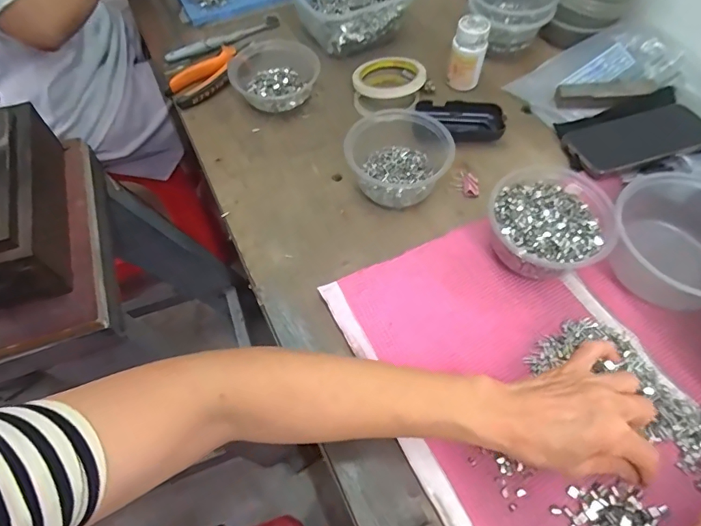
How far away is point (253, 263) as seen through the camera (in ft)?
1.593

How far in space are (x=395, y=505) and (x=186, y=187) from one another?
3.288 ft

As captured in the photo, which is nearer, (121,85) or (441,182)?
(441,182)

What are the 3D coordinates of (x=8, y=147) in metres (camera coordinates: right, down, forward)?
(-0.378, -0.128, 0.505)

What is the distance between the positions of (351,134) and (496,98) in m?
0.242

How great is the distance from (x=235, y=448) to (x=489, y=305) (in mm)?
673

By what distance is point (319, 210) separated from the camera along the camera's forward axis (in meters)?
0.520

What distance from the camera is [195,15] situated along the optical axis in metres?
0.707

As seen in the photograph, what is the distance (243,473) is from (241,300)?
1.260 ft

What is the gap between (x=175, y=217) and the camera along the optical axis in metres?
1.238

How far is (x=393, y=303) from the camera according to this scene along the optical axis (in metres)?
0.446

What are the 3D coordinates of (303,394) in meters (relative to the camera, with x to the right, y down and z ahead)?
(-0.033, 0.092, 0.321)

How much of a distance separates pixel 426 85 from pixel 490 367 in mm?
381

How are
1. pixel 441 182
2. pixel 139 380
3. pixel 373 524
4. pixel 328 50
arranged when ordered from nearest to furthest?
1. pixel 139 380
2. pixel 373 524
3. pixel 441 182
4. pixel 328 50

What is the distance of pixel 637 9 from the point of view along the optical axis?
0.605 m

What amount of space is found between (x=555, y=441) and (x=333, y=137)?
1.360 feet

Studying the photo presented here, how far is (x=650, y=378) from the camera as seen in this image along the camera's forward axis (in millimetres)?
396

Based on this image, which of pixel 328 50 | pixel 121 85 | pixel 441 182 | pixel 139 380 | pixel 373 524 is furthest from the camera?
pixel 121 85

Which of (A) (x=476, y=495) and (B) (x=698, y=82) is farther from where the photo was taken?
(B) (x=698, y=82)

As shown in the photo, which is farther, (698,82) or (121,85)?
(121,85)

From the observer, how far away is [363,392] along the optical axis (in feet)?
1.068

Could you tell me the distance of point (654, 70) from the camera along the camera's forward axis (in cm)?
59.5

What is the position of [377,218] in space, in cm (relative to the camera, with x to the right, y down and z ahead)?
(3.1, -5.0, 52.1)
